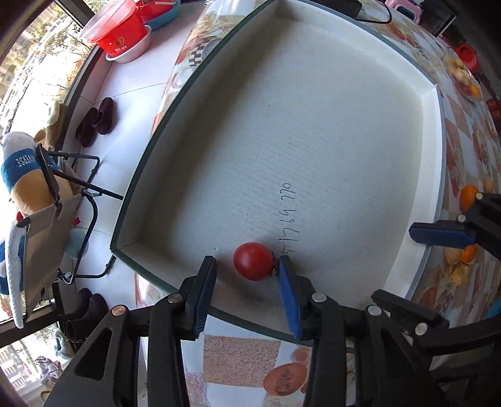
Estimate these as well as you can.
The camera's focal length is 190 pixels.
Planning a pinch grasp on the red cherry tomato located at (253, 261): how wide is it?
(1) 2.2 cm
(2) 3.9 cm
(1)
